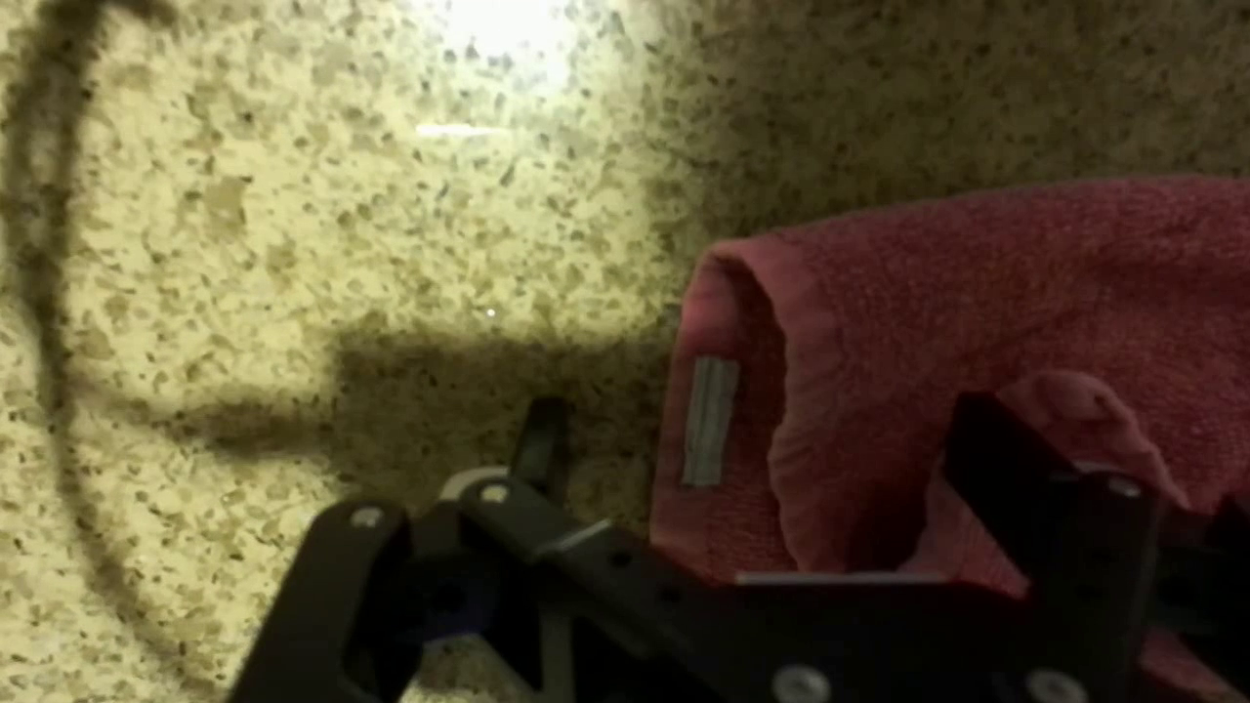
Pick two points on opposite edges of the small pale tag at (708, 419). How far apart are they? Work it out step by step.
Physical size ≈ 2.9 cm
Endpoints: (698, 486), (718, 357)
Size in the image = √((718 - 698)² + (486 - 357)²) = 131 px
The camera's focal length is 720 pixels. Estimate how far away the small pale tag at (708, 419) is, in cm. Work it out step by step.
Distance = focal length × physical size / size in the image = 720 × 2.9 / 131 = 15.9 cm
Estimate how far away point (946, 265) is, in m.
0.136
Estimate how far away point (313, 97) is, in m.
0.136
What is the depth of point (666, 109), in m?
0.146
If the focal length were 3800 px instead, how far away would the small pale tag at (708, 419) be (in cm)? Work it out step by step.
Distance = focal length × physical size / size in the image = 3800 × 2.9 / 131 = 84.1 cm
